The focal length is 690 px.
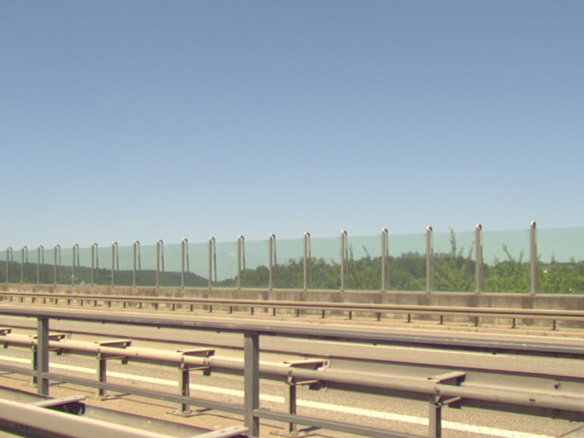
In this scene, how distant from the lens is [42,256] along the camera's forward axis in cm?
4404

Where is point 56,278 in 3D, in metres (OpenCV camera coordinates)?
(-14.79, 3.62, 42.52)

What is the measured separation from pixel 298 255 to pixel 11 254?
2558 centimetres

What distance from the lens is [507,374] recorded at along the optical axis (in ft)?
36.2

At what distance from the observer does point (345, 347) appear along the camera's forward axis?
52.9 ft

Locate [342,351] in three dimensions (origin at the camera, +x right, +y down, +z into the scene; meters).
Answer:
(1.13, 2.85, 15.14)

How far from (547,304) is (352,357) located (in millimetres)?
12365

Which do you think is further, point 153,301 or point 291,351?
point 153,301

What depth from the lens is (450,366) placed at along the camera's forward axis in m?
12.2

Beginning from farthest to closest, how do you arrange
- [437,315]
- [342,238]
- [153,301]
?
[153,301], [342,238], [437,315]

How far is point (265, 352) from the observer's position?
47.1ft

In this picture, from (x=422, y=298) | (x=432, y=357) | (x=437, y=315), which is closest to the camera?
(x=432, y=357)

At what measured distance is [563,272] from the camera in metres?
32.1

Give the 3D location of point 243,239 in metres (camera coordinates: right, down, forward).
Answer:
(-2.38, 0.98, 32.85)

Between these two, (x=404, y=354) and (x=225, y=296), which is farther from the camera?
(x=225, y=296)

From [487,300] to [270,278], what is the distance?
1037 centimetres

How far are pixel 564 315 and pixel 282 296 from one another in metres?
12.6

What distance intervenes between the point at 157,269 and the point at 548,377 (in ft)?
91.6

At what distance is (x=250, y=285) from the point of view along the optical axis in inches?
1265

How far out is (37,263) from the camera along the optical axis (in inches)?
1730

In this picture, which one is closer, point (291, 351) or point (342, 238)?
point (291, 351)

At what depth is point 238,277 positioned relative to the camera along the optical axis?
106 feet

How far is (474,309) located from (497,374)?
14.2 m
